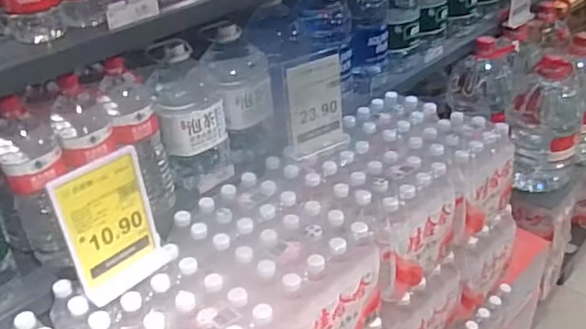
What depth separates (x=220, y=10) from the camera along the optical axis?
3.906 feet

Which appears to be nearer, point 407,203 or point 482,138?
point 407,203

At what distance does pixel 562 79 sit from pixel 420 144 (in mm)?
624

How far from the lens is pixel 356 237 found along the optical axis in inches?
40.96

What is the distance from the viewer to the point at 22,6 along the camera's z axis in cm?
88.7

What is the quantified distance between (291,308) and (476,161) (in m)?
0.571

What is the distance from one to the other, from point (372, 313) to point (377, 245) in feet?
0.446

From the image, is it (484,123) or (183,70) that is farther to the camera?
(484,123)

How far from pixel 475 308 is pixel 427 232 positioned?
0.358 metres

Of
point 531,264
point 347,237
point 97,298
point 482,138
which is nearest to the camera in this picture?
point 97,298

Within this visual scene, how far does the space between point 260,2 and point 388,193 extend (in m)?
0.489

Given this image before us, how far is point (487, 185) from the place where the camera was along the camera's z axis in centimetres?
130.6

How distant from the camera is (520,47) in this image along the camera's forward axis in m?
1.913

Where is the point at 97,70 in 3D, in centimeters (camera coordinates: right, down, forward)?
(-37.5, -18.0, 110.6)

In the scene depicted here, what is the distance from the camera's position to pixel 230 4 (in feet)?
3.924

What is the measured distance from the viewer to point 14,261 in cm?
100.5

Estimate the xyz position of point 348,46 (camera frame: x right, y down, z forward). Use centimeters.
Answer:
(13.9, -29.2, 143.0)

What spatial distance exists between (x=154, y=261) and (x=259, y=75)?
1.527ft

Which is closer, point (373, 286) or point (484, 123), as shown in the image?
point (373, 286)

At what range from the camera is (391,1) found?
1.520m

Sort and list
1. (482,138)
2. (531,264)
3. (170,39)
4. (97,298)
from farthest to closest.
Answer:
(531,264)
(482,138)
(170,39)
(97,298)

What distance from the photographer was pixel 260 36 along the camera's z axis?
1.263 meters

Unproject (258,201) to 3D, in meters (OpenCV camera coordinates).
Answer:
(-0.069, 0.075, 1.156)
